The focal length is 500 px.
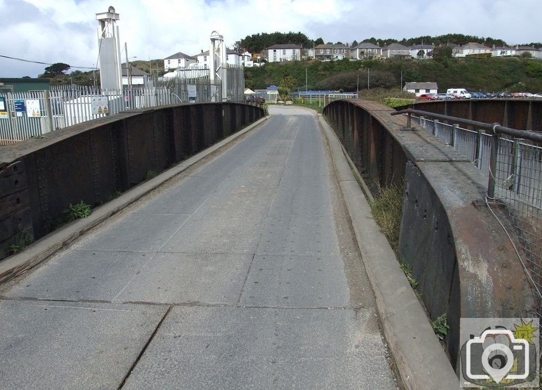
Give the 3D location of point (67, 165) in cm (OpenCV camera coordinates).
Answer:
(-303, -44, 750)

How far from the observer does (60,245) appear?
639cm

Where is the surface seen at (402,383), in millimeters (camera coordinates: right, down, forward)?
(902, 1295, 3465)

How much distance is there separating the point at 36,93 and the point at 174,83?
6023 mm

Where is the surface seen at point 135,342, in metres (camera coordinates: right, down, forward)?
(-1.10, 1.19, 4.09)

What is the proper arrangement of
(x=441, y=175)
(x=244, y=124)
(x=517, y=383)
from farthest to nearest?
(x=244, y=124) > (x=441, y=175) > (x=517, y=383)

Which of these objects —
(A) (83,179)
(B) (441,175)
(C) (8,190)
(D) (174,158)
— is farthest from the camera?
(D) (174,158)

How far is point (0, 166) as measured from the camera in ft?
19.0

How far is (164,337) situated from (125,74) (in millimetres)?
76454

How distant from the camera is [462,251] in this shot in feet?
11.8

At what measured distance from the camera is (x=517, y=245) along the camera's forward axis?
361cm

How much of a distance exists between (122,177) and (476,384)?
25.6ft

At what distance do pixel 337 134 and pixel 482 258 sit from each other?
18304 millimetres

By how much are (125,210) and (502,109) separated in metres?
11.0

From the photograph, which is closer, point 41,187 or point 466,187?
point 466,187

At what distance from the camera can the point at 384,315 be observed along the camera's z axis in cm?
439

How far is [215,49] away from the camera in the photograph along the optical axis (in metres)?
32.0

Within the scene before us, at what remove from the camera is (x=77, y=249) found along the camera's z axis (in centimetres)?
640

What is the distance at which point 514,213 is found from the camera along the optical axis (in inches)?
153

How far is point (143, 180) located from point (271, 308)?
684 cm

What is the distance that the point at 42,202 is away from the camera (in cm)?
679

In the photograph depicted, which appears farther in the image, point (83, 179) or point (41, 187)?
point (83, 179)

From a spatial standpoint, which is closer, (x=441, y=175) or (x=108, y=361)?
(x=108, y=361)
